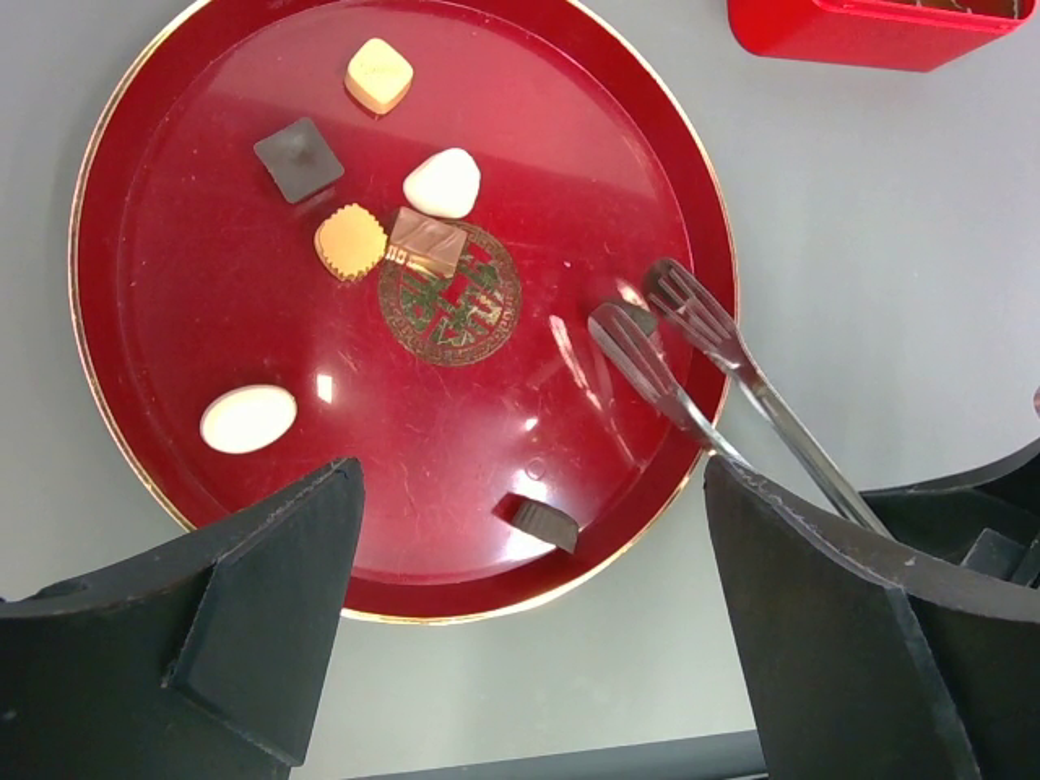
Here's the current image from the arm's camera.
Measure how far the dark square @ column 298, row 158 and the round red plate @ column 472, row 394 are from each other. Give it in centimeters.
Roughly 12.8 cm.
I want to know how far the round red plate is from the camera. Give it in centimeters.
Roughly 30.9 cm.
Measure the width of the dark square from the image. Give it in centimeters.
Roughly 2.6 cm.
